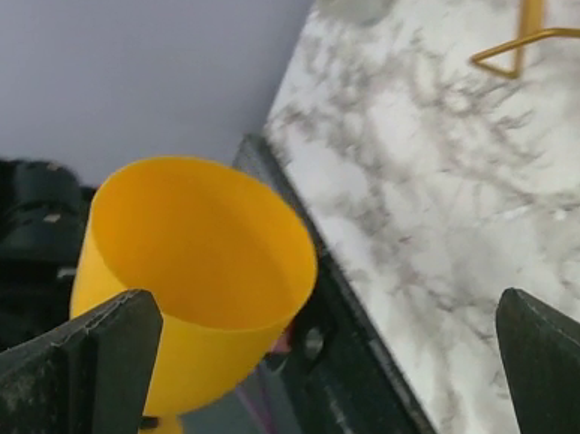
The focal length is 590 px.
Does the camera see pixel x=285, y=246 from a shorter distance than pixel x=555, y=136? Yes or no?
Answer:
yes
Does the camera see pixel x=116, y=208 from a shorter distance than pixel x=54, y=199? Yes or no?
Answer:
yes
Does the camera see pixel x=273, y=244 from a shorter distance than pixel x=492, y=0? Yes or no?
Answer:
yes
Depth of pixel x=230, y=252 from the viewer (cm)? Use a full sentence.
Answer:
As far as I can tell, pixel x=230, y=252 is 25.0 centimetres from the camera.
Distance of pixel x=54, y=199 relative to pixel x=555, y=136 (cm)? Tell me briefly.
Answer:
Between pixel x=555, y=136 and pixel x=54, y=199, the distance is 32.0 centimetres.
